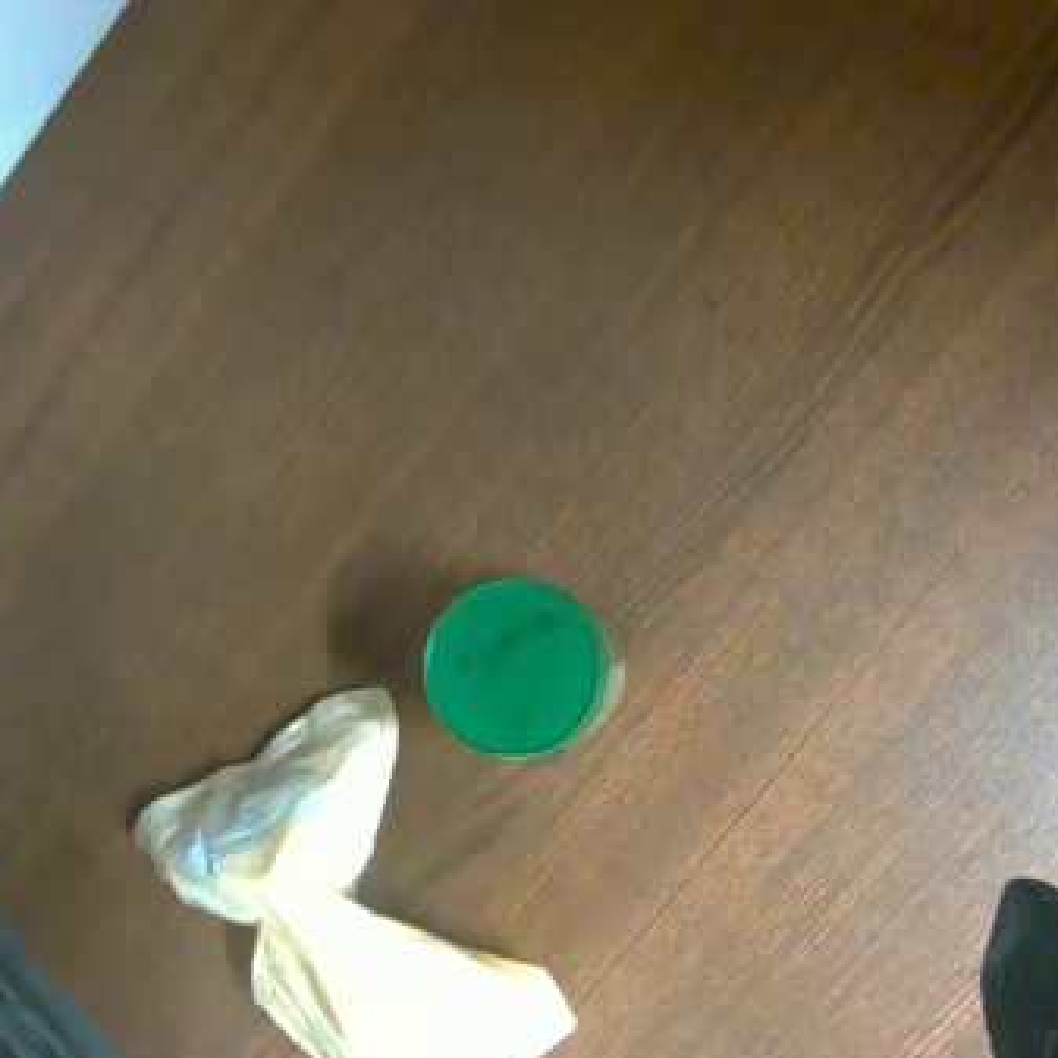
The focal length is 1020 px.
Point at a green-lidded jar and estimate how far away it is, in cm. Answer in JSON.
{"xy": [513, 670], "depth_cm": 37.0}
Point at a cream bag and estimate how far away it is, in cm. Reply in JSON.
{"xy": [353, 908], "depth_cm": 39.9}
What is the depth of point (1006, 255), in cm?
42.1
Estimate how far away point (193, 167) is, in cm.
52.2
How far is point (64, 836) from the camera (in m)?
0.50
